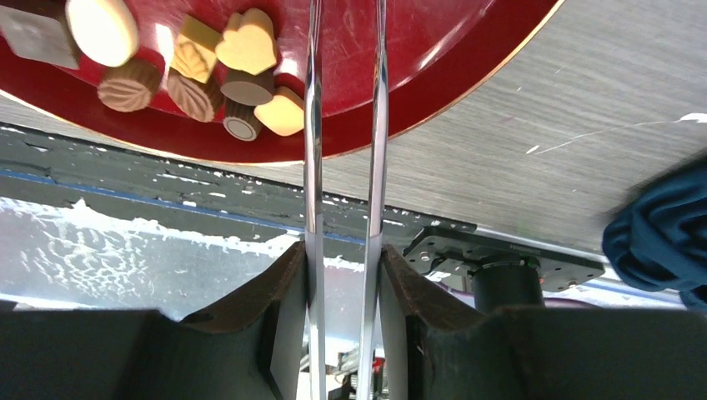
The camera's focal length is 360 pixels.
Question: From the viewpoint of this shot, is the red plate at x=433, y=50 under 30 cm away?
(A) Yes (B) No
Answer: A

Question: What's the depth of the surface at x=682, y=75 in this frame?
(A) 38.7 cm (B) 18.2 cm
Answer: B

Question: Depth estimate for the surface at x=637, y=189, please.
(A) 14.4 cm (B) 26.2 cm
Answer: B

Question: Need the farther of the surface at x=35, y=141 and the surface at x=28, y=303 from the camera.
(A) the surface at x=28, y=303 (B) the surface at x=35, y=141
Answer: A

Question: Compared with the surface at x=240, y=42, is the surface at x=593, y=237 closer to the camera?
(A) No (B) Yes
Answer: A

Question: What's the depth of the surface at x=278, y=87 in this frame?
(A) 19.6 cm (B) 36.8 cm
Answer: A

